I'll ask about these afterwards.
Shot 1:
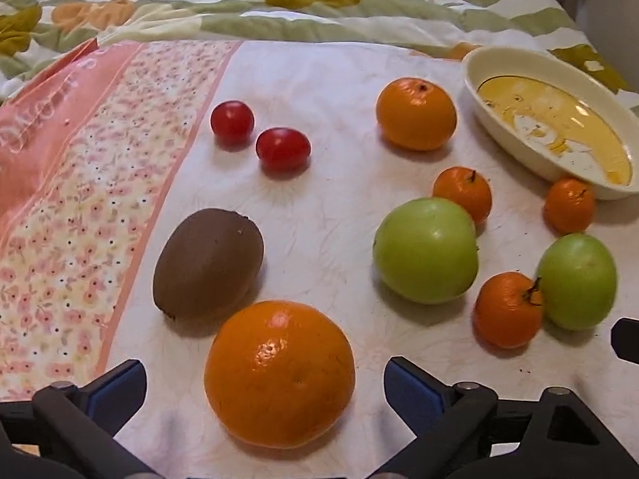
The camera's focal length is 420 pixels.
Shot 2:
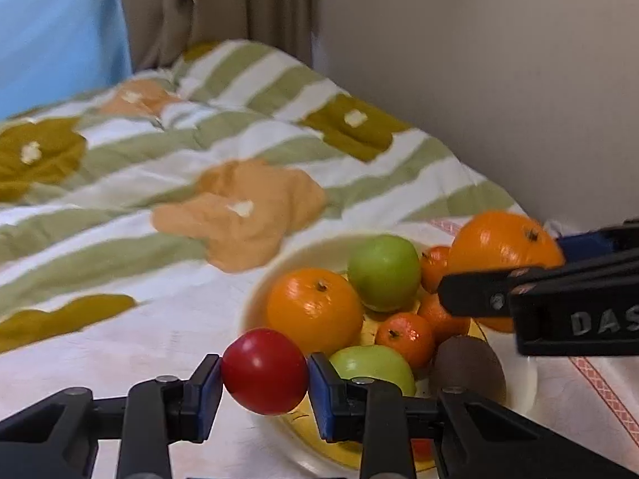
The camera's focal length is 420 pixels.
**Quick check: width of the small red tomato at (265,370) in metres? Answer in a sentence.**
The span of the small red tomato at (265,370) from edge to edge is 0.032 m.

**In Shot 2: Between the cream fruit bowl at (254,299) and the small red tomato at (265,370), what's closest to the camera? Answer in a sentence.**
Of the cream fruit bowl at (254,299) and the small red tomato at (265,370), the lower depth value goes to the small red tomato.

